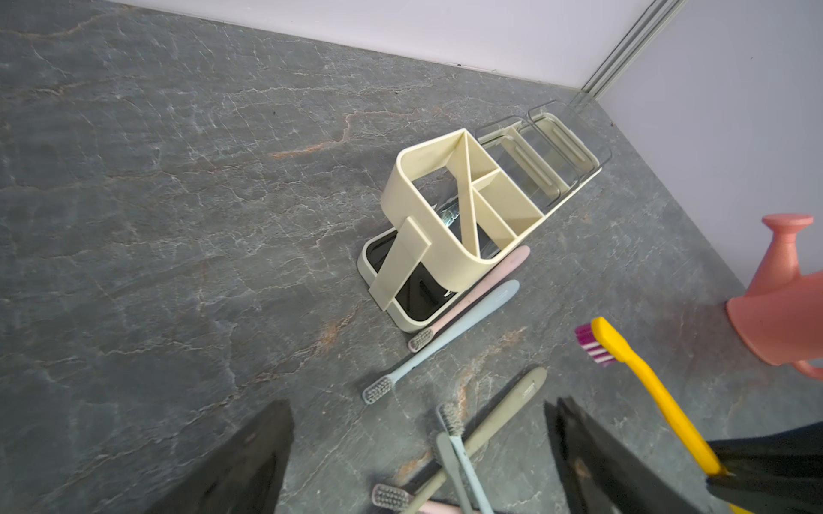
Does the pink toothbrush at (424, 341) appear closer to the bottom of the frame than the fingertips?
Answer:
No
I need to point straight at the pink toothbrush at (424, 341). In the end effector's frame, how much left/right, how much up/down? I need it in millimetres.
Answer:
Right by 8 millimetres / down by 75 millimetres
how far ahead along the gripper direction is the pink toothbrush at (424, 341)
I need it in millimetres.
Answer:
Approximately 114 millimetres
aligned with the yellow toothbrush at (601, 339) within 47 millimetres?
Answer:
No
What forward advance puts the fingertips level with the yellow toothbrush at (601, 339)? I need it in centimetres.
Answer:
Approximately 4.7 centimetres
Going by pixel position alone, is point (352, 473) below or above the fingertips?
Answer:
Below
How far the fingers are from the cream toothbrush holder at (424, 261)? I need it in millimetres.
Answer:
Approximately 87 millimetres
